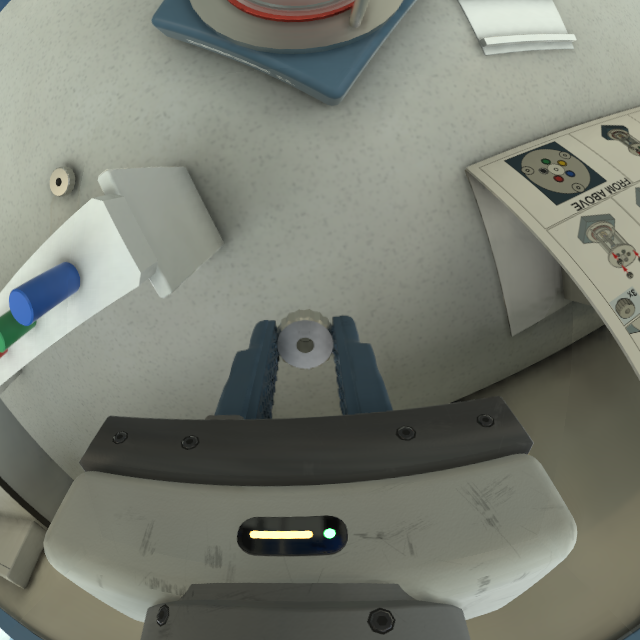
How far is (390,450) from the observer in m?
0.06

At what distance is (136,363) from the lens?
322mm

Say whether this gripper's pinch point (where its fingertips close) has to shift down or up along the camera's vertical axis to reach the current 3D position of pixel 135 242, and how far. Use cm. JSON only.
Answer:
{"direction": "up", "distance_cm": 4.6}

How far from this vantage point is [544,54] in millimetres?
184

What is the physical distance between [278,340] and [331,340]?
1.00 inches

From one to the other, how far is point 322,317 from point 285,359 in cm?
2.8

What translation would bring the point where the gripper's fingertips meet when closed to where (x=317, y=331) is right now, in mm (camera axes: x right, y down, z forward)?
(6, -2, -12)

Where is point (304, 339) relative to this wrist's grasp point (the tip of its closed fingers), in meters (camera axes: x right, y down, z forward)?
(-0.001, 0.003, 0.006)

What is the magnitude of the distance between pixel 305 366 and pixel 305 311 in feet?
0.09

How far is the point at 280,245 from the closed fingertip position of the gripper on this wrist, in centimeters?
13.3

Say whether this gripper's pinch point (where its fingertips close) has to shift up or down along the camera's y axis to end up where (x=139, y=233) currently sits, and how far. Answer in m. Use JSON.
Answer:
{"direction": "up", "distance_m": 0.052}

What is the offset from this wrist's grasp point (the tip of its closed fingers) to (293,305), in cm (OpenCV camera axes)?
(-1.7, -2.1, 13.4)

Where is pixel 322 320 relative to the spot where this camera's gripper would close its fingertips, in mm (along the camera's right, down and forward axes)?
(9, -8, -10)

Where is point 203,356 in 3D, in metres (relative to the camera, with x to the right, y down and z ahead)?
(-0.122, 0.038, 0.319)

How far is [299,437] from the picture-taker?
7.0 cm

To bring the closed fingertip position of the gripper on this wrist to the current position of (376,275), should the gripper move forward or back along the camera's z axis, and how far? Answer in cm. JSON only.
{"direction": "forward", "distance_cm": 12.3}

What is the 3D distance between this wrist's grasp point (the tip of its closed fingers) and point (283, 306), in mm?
138

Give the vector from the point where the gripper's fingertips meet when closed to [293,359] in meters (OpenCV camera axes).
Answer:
(-0.006, 0.012, -0.005)

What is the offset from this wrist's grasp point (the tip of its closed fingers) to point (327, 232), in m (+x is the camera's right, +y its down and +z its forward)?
(0.014, -0.083, 0.105)

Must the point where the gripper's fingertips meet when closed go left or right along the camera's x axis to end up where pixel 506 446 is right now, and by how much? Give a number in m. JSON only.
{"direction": "right", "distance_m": 0.049}
